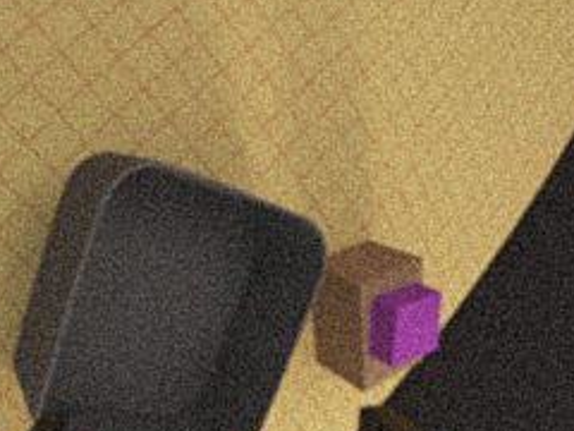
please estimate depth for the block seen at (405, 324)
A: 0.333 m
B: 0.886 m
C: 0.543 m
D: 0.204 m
A
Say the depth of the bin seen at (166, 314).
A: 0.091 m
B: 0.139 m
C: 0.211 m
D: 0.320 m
D
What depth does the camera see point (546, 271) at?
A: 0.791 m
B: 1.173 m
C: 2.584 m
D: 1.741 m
A
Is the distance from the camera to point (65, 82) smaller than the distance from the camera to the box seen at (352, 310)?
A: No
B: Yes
B
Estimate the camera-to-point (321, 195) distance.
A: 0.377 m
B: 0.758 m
A
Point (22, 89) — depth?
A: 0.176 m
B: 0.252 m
B
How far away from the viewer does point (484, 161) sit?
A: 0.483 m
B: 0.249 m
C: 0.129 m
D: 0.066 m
A
